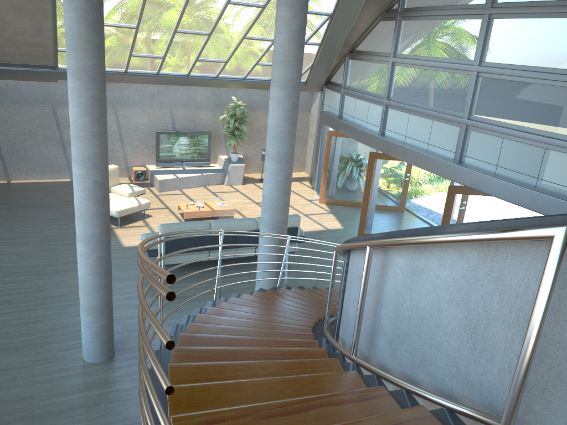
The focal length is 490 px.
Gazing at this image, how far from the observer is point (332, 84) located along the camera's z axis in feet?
45.2

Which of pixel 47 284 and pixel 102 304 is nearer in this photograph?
pixel 102 304

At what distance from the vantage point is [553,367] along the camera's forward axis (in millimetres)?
1664

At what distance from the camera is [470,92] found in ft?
27.3

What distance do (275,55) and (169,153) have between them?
28.0 ft

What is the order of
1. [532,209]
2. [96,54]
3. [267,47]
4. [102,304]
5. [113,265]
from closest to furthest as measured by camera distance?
[96,54]
[102,304]
[532,209]
[113,265]
[267,47]

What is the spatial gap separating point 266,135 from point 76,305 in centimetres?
921

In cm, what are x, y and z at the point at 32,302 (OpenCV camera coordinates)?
(-376, 135, 734)

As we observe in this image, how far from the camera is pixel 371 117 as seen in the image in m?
11.4

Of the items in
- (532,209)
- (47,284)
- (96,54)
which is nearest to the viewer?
(96,54)

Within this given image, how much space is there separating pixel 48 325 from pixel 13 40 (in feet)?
21.0

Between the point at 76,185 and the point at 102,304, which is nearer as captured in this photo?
the point at 76,185

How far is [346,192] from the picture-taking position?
43.0 ft

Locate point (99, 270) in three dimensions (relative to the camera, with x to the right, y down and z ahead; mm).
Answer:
(-2161, 688, 5782)

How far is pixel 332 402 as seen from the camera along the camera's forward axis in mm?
2135

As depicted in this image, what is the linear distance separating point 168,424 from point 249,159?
1442 centimetres

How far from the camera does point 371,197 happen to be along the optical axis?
10706 mm

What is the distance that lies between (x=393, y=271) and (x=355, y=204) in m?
10.7

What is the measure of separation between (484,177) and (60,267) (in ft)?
23.9

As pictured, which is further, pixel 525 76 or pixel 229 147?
pixel 229 147

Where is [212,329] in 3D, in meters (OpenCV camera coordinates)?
(-0.53, 0.88, 3.70)

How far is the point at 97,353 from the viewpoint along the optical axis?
611 centimetres

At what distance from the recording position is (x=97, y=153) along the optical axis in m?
5.34
